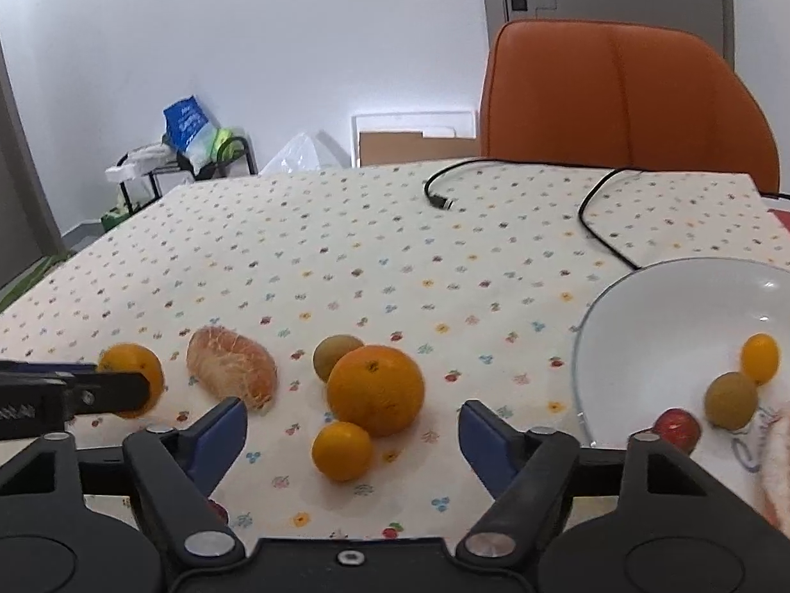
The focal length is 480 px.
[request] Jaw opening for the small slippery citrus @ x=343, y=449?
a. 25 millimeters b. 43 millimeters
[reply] a
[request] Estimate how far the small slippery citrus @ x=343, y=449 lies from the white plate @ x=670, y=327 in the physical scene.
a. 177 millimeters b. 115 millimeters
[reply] a
